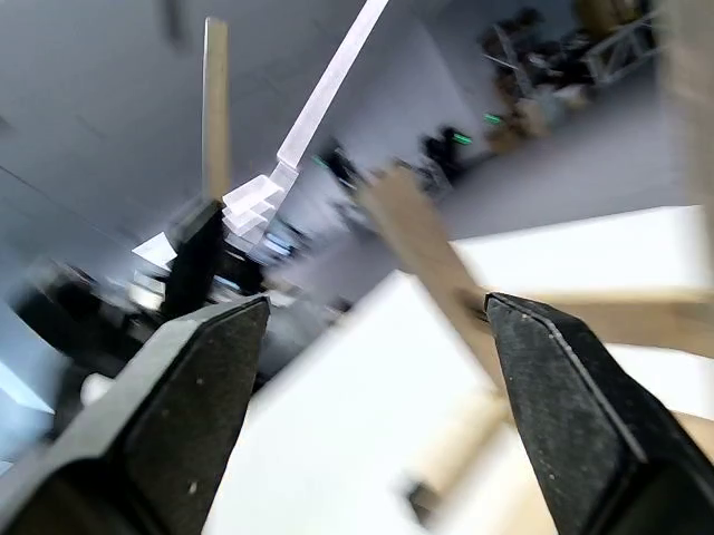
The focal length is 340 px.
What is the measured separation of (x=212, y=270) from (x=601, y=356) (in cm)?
19.5

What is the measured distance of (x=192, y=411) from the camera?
0.06 metres

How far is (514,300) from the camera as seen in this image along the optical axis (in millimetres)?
87

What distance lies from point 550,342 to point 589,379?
0.01 m

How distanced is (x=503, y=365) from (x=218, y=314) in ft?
0.24

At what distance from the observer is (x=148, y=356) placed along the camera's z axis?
62 mm

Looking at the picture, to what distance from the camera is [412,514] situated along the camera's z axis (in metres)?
0.27

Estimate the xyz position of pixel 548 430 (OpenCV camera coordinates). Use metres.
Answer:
(0.037, 0.030, 0.069)

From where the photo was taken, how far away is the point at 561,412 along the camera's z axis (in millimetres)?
64

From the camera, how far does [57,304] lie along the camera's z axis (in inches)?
7.61

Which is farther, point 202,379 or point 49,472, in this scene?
point 202,379

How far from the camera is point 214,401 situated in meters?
0.07

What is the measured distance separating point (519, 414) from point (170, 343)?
8.0cm

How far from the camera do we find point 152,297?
0.21m

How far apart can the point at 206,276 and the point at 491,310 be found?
168 millimetres

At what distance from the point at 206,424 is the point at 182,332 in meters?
0.02

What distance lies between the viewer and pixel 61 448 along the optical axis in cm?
4.8

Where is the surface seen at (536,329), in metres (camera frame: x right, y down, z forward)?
(0.036, 0.010, 0.072)

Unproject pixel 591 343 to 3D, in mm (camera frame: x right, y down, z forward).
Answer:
(42, 11, 64)
